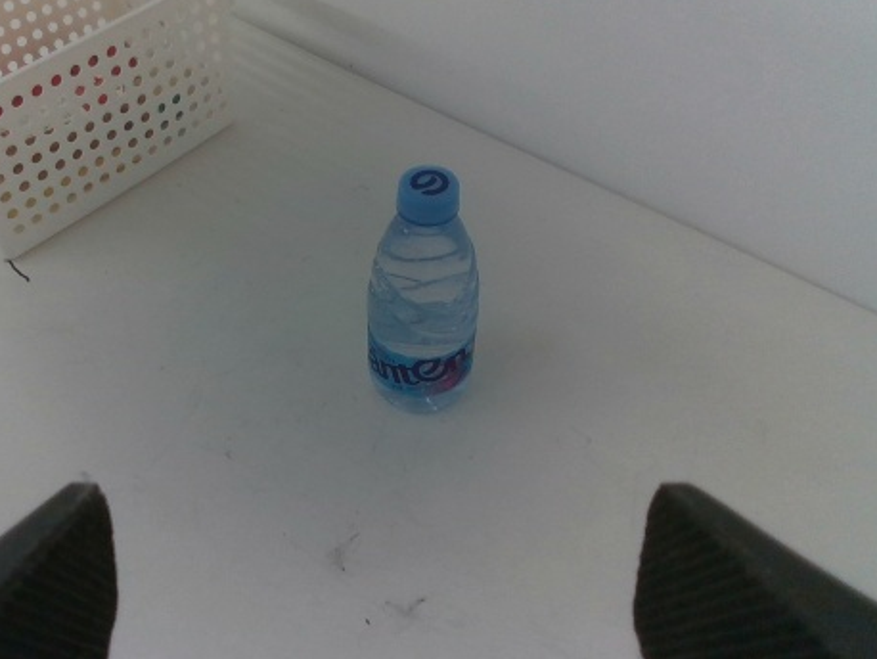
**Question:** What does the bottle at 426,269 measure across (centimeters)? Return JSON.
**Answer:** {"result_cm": 5.9}

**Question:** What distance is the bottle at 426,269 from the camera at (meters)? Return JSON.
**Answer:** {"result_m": 0.450}

